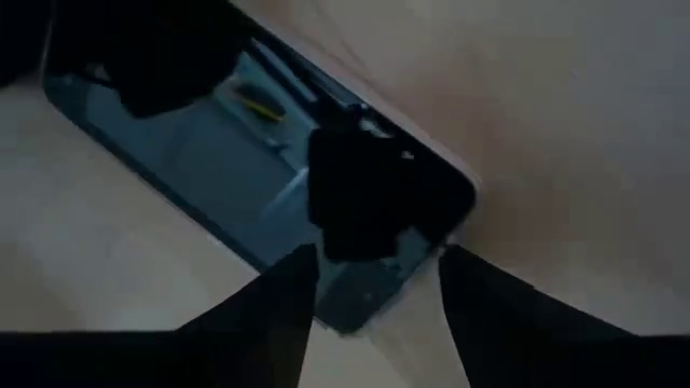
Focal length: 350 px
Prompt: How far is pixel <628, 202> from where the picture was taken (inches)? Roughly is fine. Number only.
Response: 4

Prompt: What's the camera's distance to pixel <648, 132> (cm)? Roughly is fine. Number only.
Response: 9

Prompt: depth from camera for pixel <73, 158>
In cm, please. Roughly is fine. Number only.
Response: 17

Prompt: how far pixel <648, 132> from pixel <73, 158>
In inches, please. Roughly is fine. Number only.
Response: 9

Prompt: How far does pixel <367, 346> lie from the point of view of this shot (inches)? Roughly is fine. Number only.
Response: 6

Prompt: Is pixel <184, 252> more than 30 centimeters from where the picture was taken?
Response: No.

